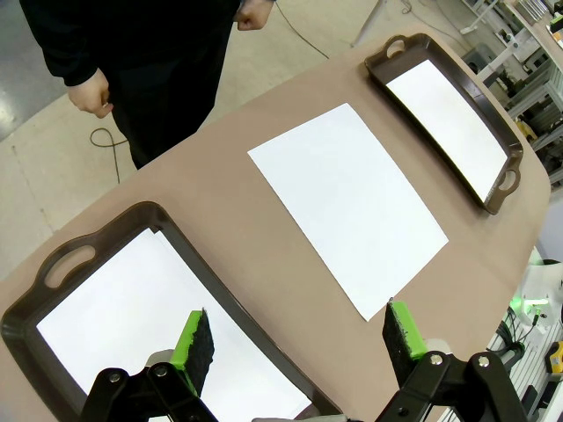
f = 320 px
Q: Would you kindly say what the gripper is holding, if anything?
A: The gripper does not appear to be holding anything, as its fingers are open and apart.
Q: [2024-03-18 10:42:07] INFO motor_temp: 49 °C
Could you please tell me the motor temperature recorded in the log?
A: 49 °C
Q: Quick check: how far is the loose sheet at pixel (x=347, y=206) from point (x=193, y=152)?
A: 235 millimetres
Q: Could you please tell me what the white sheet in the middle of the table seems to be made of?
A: Paper, it seems
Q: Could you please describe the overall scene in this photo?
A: A table with a tan surface holds two dark brown trays with handles, each lined with white, and a white sheet lying between them. A person in dark clothing stands beside the table, and two black gripper fingers with green parts reach in from the bottom edge. Cables and assorted equipment can be seen in the background.
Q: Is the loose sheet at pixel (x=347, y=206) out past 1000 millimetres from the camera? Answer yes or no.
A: No
